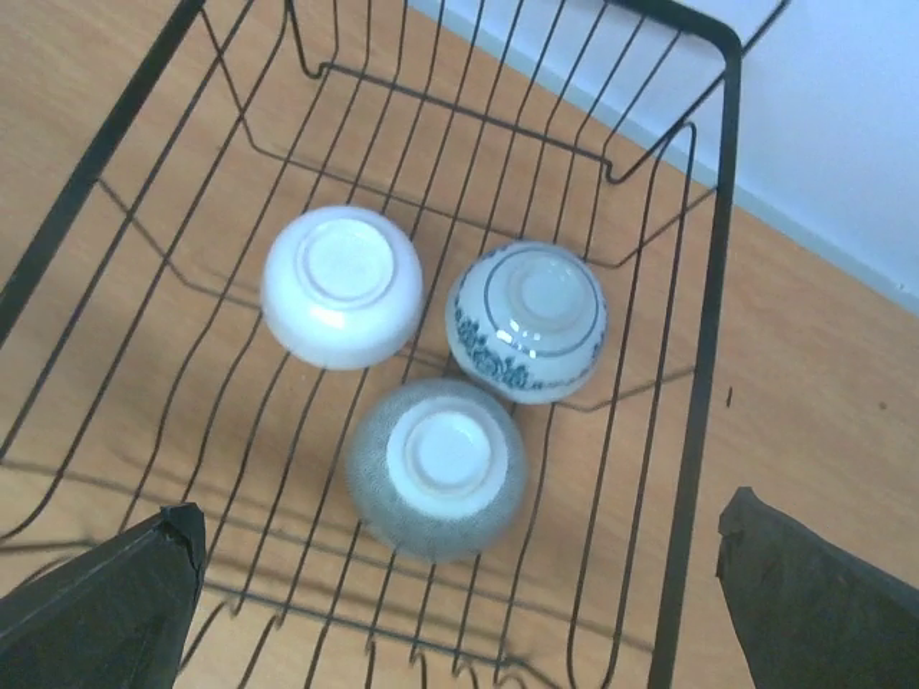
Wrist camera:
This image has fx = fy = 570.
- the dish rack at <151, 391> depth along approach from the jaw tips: 25 cm
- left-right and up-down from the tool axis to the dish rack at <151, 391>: Left 21 cm, down 12 cm
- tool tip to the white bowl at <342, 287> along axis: 25 cm
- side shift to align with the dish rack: Left 21 cm
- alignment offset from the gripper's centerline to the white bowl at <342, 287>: Left 7 cm, down 5 cm
